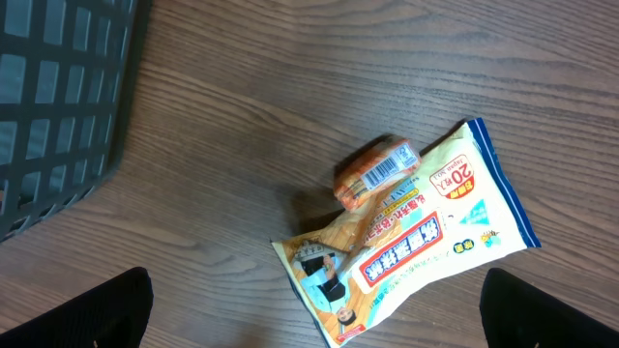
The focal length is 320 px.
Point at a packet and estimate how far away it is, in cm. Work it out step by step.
Position in the image: (443, 222)
Opposite edges: (293, 289), (507, 182)
Size in the image = sqrt((507 - 293)^2 + (289 - 182)^2) = 239 px
Actual size ≈ 21.9 cm
Depth = focal length * actual size / size in the image = 320 * 21.9 / 239 = 29.3 cm
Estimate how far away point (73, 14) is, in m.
0.19
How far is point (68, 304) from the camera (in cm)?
7.1
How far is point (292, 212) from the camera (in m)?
0.32
